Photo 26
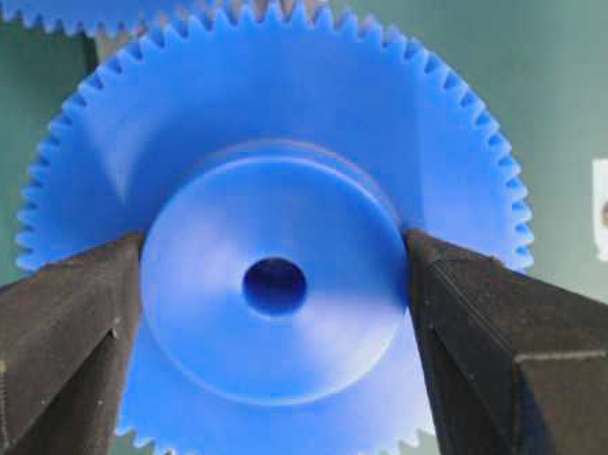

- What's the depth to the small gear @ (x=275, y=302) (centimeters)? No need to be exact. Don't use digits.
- sixteen centimetres
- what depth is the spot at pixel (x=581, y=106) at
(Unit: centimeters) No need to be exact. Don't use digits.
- twenty-six centimetres
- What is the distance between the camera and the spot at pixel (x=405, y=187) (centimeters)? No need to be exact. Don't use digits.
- sixteen centimetres
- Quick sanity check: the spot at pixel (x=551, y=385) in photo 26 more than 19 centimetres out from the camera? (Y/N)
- N
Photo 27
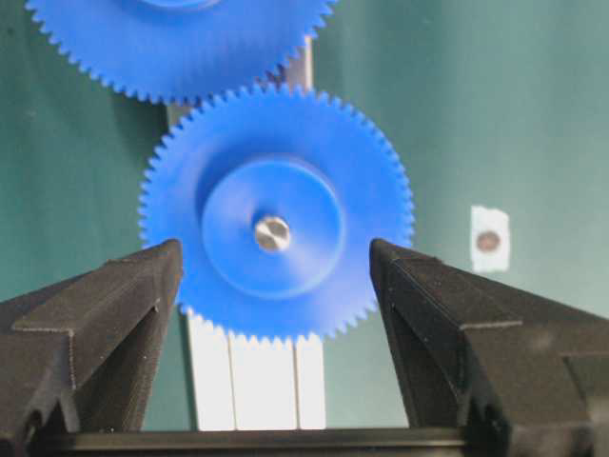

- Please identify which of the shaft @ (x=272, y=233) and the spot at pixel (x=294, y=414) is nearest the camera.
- the shaft @ (x=272, y=233)
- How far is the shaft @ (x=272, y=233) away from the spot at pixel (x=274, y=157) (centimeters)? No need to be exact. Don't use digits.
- three centimetres
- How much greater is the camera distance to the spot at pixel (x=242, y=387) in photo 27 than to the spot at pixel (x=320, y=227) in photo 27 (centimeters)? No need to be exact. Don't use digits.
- nine centimetres
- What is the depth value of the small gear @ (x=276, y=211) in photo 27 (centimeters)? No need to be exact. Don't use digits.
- twenty-one centimetres
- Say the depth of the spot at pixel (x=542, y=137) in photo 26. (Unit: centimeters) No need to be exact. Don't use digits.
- twenty-six centimetres
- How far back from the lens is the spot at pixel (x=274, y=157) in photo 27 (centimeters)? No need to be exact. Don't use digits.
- twenty-one centimetres
